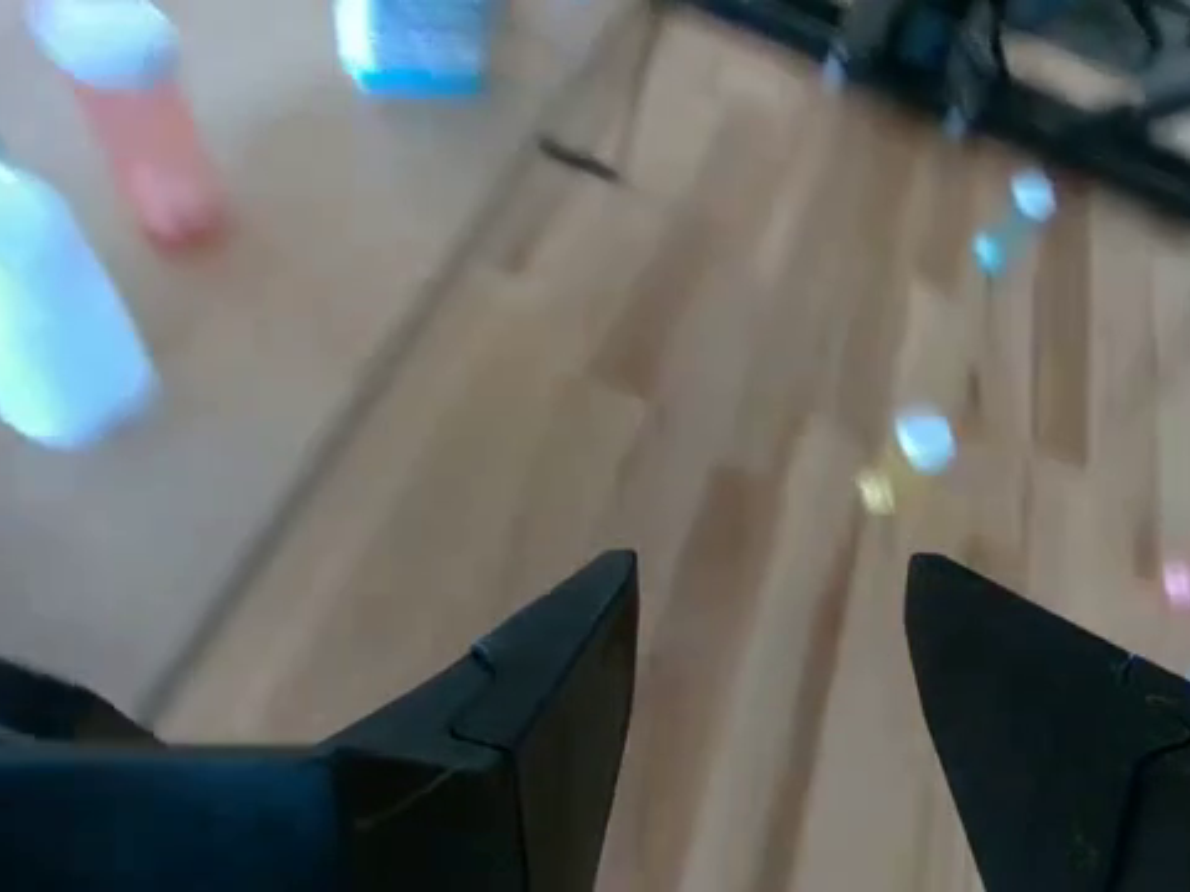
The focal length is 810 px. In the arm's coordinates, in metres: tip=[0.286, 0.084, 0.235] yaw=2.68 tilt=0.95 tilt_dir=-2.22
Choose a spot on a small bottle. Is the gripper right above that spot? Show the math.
Small bottle: pixel (921, 449)
Where the gripper would land: (582, 842)
Offset right in the image ≈ 0.141 m
Offset up in the image ≈ 0.167 m
Image right, in the arm's axes = (cos(yaw), sin(yaw)) = (cos(2.68), sin(2.68)) = (-0.895, 0.445)
Image up, in the arm's axes = (-sin(yaw), cos(yaw)) = (-0.445, -0.895)
Move = offset right · image right + offset up · image up = 0.141 · (-0.895, 0.445) + 0.167 · (-0.445, -0.895) = (-0.201, -0.087) m
New position = tip + move = (0.286, 0.084) + (-0.201, -0.087) = (0.085, -0.003) m
Distance to move = √((-0.201)² + (-0.087)²) = 0.219 m
Lined up (within 0.02 m)? 0.219 ≥ 0.02, so no
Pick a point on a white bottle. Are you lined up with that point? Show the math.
White bottle: pixel (23, 313)
Where the gripper would land: (582, 842)
Offset right in the image ≈ -0.142 m
Offset up in the image ≈ 0.070 m
Image right, in the arm's axes = (cos(yaw), sin(yaw)) = (cos(2.68), sin(2.68)) = (-0.895, 0.445)
Image up, in the arm's axes = (-sin(yaw), cos(yaw)) = (-0.445, -0.895)
Move = offset right · image right + offset up · image up = -0.142 · (-0.895, 0.445) + 0.070 · (-0.445, -0.895) = (0.096, -0.126) m
New position = tip + move = (0.286, 0.084) + (0.096, -0.126) = (0.382, -0.042) m
Distance to move = √(0.096² + (-0.126)²) = 0.158 m
Lined up (within 0.02 m)? 0.158 ≥ 0.02, so no
